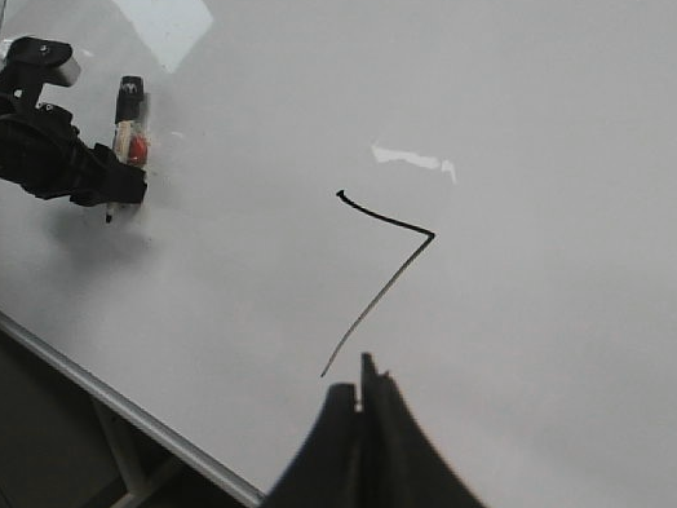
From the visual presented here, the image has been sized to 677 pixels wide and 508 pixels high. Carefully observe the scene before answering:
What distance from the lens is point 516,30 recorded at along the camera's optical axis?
1.354 feet

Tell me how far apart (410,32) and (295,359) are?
262 millimetres

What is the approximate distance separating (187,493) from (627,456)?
1.186 meters

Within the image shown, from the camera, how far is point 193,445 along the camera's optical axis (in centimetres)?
56.7

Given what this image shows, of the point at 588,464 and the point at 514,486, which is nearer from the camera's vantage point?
the point at 588,464

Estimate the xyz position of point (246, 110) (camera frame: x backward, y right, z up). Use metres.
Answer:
(-0.550, -0.079, 0.123)

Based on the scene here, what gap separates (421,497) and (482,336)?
350 mm

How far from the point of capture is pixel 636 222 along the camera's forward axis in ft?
1.184

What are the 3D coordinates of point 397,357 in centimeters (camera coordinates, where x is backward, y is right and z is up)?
(-45.1, 4.2, -7.4)

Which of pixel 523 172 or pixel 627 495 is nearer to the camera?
pixel 627 495

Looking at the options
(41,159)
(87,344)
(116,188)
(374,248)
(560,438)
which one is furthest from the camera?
(87,344)

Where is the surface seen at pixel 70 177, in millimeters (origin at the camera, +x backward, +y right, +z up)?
(-533, -221, 63)

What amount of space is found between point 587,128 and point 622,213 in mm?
56

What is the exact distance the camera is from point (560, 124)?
1.283 feet

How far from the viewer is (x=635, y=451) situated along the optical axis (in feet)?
1.165

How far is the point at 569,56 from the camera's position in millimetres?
391

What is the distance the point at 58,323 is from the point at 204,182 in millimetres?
257

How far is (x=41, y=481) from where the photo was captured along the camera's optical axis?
112.6cm

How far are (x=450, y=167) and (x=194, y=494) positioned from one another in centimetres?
115.4

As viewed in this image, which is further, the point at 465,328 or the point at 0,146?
the point at 0,146

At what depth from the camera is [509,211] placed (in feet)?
1.338

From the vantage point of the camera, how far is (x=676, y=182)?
350 millimetres

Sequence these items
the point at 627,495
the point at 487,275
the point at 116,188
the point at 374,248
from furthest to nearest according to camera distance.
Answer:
the point at 116,188
the point at 374,248
the point at 487,275
the point at 627,495
